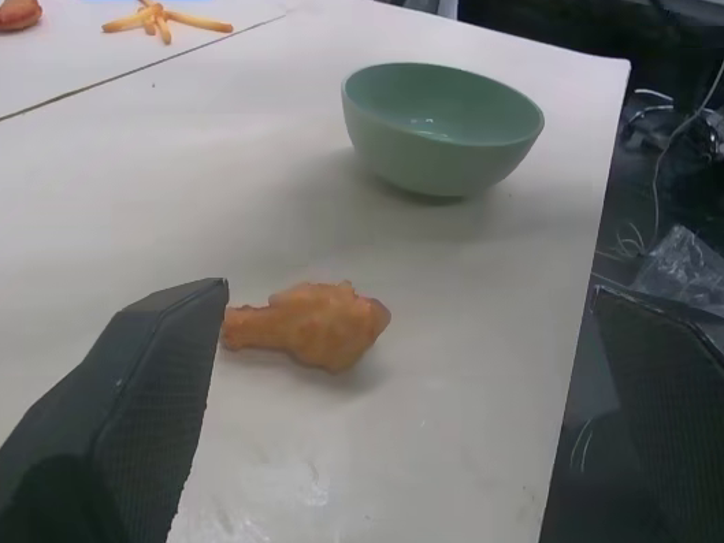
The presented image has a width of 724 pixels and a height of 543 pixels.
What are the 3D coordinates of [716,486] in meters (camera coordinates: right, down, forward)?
(0.044, 0.027, 0.065)

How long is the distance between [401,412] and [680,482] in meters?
0.16

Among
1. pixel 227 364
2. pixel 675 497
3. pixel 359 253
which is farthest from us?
pixel 359 253

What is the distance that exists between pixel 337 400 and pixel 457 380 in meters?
0.06

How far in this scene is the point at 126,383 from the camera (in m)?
0.06

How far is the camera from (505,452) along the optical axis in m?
0.22

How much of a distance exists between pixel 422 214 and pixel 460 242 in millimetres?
32

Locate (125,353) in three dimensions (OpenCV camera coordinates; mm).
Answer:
(-30, 10, 68)

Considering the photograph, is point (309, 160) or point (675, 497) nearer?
point (675, 497)

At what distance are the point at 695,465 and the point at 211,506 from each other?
16.0 cm

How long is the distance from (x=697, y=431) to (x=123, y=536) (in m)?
0.07

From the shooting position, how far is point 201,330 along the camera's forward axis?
87 millimetres

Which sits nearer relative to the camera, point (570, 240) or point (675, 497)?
point (675, 497)

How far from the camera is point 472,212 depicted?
34.9 centimetres

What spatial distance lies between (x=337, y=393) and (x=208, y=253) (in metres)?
0.11

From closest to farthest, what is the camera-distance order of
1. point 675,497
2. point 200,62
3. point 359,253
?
point 675,497 < point 359,253 < point 200,62

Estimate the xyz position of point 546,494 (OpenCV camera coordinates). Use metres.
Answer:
(0.071, 0.086, 0.206)

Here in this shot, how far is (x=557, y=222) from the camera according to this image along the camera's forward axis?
35.8 cm

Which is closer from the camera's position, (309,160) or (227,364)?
(227,364)

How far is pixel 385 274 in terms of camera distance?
0.29 metres

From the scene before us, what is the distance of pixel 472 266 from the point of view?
12.19 inches

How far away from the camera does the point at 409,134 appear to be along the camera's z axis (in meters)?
0.29

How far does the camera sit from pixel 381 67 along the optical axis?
368 millimetres
